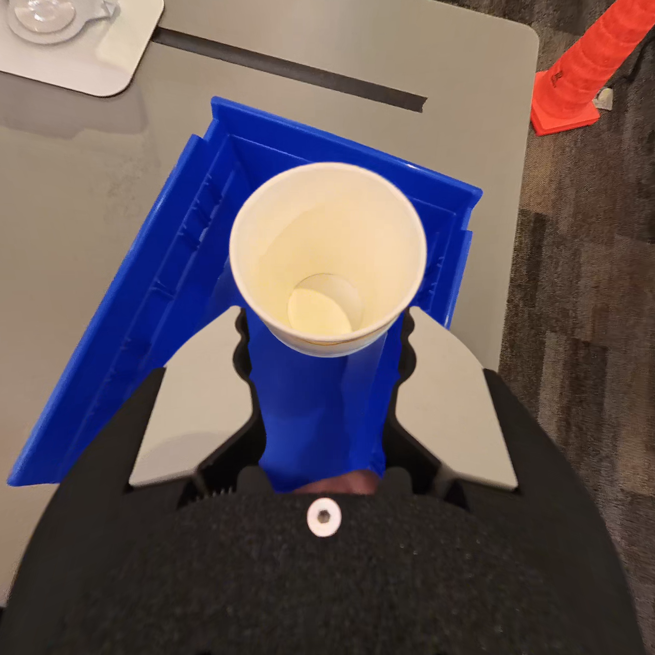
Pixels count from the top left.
1. How far does the spot at pixel (37, 432) lie from the point of view of this shot (inches)?
6.2 inches
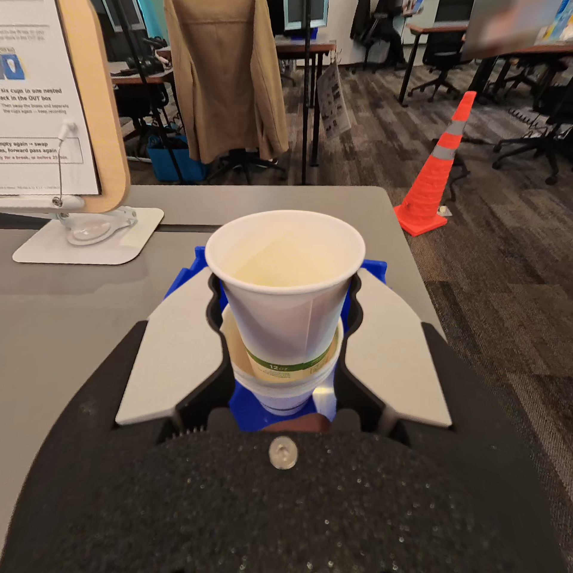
2. How far does the spot at pixel (558, 397) lie from the point of view of this shot (inches)?
36.4 inches
